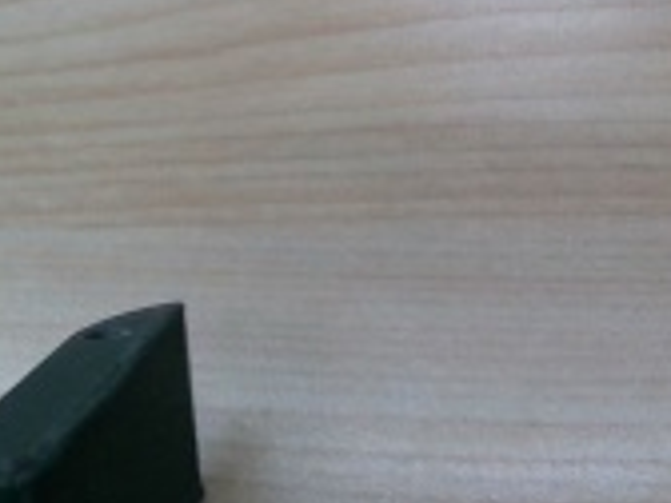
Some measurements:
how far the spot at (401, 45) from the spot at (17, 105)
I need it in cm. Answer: 6.0 centimeters
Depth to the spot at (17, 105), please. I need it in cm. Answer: 14.3 centimeters
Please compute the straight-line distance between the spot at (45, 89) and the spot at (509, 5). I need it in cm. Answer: 7.5 centimeters
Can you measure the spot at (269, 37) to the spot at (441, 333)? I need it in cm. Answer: 6.0 centimeters
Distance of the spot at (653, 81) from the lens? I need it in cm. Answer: 13.1 centimeters
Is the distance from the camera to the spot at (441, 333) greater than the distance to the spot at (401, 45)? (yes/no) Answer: no
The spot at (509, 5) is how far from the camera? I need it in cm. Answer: 14.3 centimeters
